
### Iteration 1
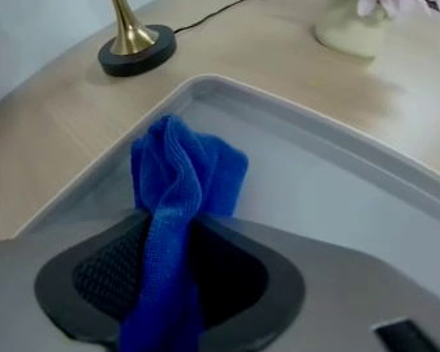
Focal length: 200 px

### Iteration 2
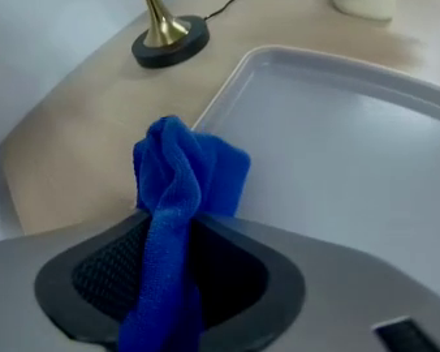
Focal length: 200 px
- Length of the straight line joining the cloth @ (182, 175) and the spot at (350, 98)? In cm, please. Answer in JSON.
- {"result_cm": 15.7}
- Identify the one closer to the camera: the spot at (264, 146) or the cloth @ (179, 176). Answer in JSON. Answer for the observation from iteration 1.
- {"result": "cloth @ (179, 176)"}
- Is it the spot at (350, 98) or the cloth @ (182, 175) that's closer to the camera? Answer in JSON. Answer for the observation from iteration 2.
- {"result": "cloth @ (182, 175)"}
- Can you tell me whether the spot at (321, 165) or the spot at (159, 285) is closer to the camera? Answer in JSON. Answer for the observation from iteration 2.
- {"result": "spot at (159, 285)"}
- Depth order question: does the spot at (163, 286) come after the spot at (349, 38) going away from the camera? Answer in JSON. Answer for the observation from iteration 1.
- {"result": false}
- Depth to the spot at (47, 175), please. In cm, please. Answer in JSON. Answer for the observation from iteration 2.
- {"result_cm": 19.1}
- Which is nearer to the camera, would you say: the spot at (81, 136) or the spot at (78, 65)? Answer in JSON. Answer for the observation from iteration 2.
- {"result": "spot at (81, 136)"}
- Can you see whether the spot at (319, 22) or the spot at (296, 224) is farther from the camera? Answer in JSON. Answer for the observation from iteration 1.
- {"result": "spot at (319, 22)"}
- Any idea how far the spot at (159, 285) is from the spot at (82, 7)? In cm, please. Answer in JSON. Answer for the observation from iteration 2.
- {"result_cm": 49.9}
